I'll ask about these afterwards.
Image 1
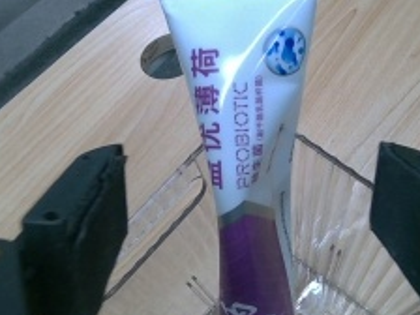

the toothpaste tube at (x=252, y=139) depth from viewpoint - 10.9 cm.
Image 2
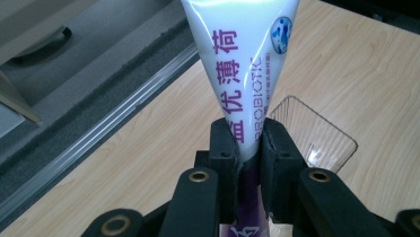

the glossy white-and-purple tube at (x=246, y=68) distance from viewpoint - 7.8 cm.
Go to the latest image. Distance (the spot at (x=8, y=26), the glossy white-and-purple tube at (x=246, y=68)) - 133.4 cm.
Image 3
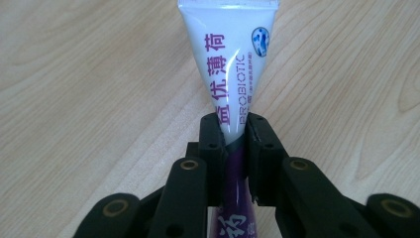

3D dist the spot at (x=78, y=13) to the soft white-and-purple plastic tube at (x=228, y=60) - 13.9 cm.
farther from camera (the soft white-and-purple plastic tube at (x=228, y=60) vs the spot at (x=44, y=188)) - The spot at (x=44, y=188).
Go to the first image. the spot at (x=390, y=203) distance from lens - 9.3 cm.
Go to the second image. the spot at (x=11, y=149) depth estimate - 121.9 cm.
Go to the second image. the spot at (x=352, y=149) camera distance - 24.1 cm.
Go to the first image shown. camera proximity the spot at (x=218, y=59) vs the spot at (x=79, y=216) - The spot at (x=79, y=216).
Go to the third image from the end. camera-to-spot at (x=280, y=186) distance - 12.0 cm.
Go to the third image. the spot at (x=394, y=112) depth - 14.6 cm.
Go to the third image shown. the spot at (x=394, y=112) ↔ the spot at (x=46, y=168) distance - 24.0 cm.
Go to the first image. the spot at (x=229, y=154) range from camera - 11.0 cm.
